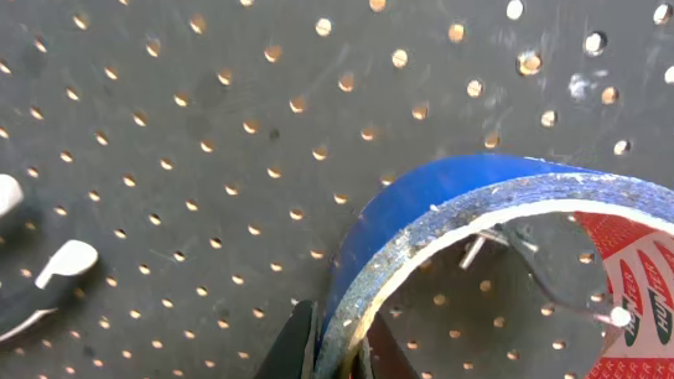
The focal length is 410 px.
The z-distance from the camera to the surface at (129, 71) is 14.8 centimeters.
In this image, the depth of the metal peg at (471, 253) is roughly 15.8 centimeters.
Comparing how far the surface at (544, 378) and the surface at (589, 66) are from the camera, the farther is the surface at (544, 378).
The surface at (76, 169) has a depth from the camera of 16.2 centimeters.
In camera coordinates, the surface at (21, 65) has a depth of 15.0 centimeters.
